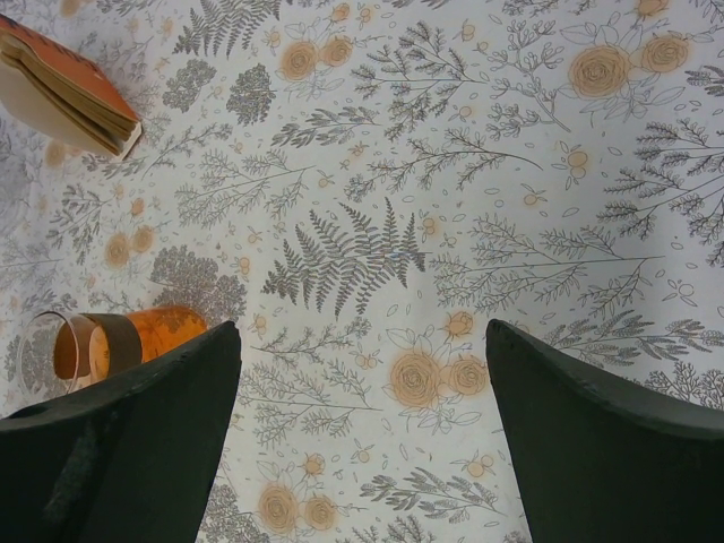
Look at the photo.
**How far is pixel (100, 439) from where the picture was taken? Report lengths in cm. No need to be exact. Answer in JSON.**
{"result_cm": 7}

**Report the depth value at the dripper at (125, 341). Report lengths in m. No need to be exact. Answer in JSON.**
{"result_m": 0.35}

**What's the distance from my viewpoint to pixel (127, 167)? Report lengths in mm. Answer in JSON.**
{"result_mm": 502}

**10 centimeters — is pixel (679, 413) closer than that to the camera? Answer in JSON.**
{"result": true}

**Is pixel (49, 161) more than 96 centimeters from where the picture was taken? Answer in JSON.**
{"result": false}

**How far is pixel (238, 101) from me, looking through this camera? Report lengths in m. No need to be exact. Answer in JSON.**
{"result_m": 0.45}

